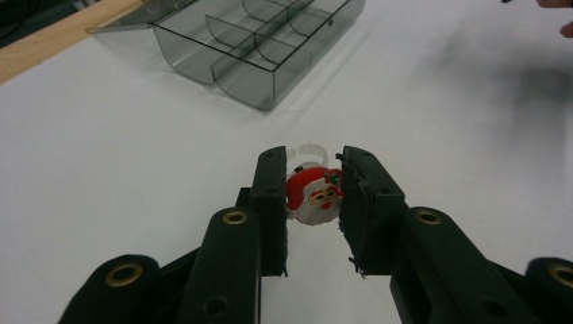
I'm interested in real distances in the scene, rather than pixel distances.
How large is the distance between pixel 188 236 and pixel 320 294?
0.285 ft

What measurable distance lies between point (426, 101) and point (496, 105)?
0.202ft

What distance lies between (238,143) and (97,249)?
114 millimetres

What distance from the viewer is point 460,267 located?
57 mm

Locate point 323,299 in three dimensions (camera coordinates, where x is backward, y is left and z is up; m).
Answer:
(-0.162, -0.020, -0.076)

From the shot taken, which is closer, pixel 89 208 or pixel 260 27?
pixel 89 208

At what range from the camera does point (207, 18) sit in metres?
0.286

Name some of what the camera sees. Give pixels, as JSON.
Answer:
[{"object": "small Santa ring", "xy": [314, 196]}]

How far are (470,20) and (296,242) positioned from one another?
338 millimetres

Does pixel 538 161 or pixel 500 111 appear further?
pixel 500 111

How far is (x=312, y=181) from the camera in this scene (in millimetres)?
91

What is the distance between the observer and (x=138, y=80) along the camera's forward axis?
0.882ft

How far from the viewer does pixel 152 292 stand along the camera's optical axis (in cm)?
5.6

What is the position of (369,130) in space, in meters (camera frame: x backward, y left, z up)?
(-0.237, -0.067, 0.026)

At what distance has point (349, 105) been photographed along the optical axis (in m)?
0.253

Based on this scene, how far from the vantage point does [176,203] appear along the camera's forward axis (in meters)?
0.196

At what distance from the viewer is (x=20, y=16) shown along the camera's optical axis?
151.5cm

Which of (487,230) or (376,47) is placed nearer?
(487,230)
